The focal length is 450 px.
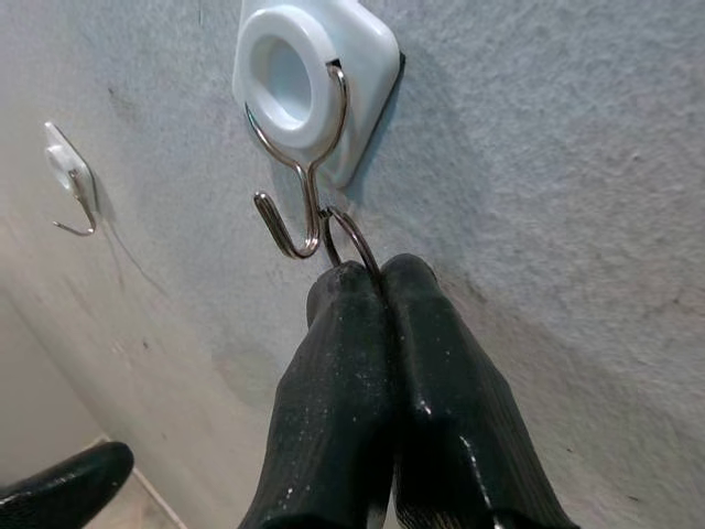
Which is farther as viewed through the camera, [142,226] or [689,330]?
[142,226]

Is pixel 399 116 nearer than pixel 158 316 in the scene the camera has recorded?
Yes

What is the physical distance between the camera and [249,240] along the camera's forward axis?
16.8 centimetres

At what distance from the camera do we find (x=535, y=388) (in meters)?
0.109

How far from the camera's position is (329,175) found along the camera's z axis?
114 millimetres

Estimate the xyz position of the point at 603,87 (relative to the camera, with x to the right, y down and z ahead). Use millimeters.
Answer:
(40, -26, 69)

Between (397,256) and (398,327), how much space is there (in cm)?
3.6

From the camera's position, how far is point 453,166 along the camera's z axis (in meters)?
0.093

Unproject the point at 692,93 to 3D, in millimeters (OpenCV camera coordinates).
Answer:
(48, -23, 63)

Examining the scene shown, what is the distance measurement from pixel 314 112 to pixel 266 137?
2.1 cm

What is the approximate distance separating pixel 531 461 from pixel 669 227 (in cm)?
4.5

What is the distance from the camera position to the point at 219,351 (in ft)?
0.828

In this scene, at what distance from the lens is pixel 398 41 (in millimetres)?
88

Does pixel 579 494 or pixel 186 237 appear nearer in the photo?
pixel 579 494

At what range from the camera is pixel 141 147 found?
0.190 meters

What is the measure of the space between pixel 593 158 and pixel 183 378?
1.094 ft

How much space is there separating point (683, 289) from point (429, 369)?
0.049 meters

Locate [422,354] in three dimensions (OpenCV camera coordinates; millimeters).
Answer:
(11, 15, 67)

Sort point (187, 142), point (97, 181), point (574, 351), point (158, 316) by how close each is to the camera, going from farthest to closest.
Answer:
point (158, 316) > point (97, 181) > point (187, 142) > point (574, 351)

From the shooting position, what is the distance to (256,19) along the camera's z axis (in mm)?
96

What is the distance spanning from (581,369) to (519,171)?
4.7 cm

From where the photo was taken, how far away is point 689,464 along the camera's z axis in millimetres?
91

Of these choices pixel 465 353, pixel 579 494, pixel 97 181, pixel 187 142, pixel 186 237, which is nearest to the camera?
pixel 465 353
